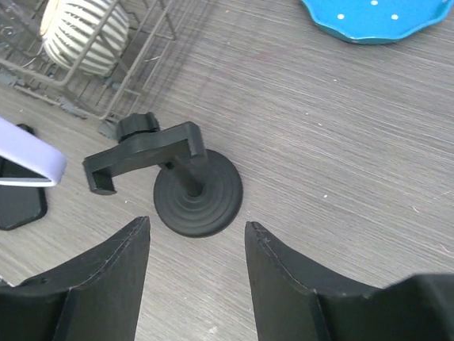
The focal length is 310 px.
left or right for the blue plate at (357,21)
Right.
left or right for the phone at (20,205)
Left.
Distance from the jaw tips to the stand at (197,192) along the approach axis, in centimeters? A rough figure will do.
About 15 centimeters.
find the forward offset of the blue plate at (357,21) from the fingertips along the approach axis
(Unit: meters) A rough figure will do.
About 0.34 meters.
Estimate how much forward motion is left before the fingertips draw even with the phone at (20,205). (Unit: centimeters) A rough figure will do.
About 17 centimeters.
